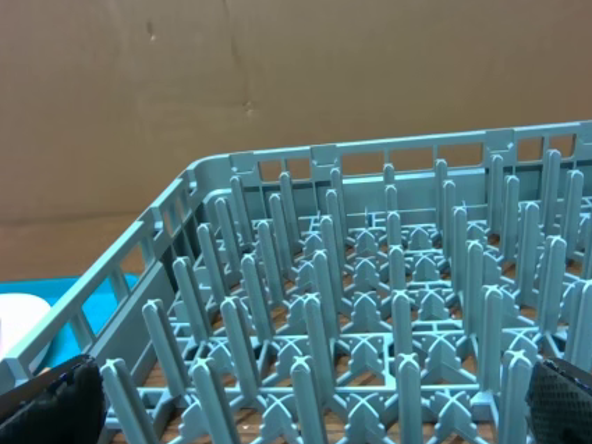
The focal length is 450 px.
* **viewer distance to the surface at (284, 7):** 20.8 inches
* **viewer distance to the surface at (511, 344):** 11.5 inches
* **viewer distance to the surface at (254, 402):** 12.2 inches
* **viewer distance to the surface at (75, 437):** 3.4 inches
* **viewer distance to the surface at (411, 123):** 22.4 inches
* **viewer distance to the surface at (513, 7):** 19.6 inches
